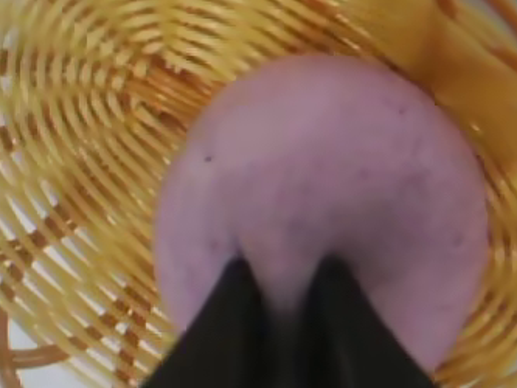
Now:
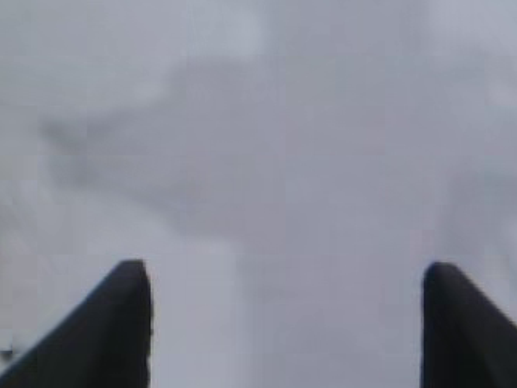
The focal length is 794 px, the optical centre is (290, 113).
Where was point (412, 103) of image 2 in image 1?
out of view
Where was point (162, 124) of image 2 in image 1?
out of view
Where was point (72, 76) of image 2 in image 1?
out of view
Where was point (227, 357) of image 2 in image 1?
out of view
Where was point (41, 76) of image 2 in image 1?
out of view
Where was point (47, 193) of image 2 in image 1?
out of view
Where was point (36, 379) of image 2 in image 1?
on the gripper
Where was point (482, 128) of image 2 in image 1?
out of view
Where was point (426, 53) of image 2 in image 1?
out of view
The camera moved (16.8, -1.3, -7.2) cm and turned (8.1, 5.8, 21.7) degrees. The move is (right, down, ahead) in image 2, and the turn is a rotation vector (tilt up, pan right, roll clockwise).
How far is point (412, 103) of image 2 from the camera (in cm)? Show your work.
In image 1: out of view, so can't triangulate
Estimated depth ≈ 23.0 cm
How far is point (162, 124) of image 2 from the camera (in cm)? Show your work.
In image 1: out of view, so can't triangulate
Estimated depth ≈ 23.4 cm
